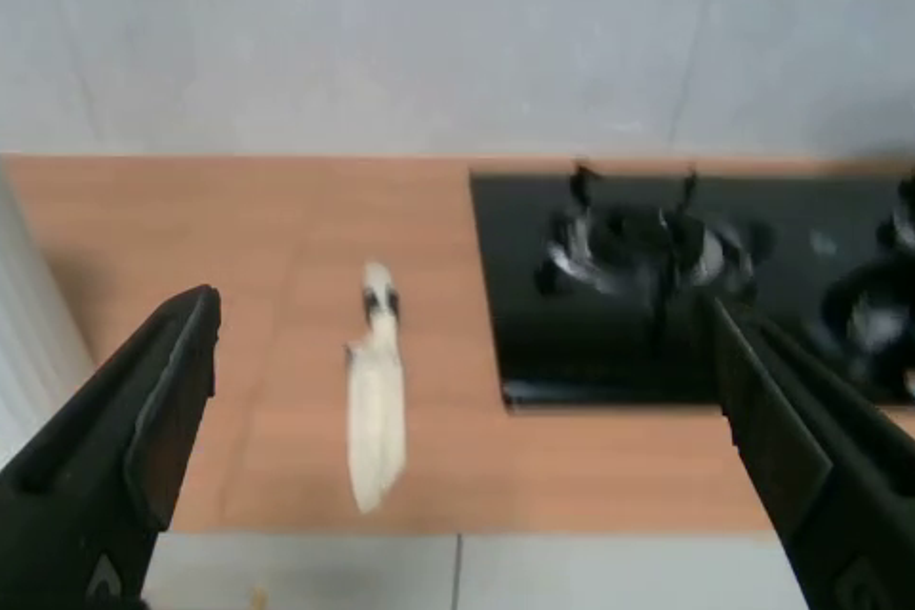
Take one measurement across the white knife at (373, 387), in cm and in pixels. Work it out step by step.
Actual span: about 3.7 cm
Opposite edges: (349, 387), (403, 387)
Span in pixels = 403 - 349 = 54 px
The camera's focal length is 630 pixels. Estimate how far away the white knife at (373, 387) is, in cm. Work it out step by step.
Distance = focal length * actual span / span in pixels = 630 * 3.7 / 54 = 43.2 cm
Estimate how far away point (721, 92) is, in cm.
78.1
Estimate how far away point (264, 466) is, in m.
0.40
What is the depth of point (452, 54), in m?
0.75
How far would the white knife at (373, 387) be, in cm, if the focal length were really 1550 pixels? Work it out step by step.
Distance = focal length * actual span / span in pixels = 1550 * 3.7 / 54 = 106.2 cm
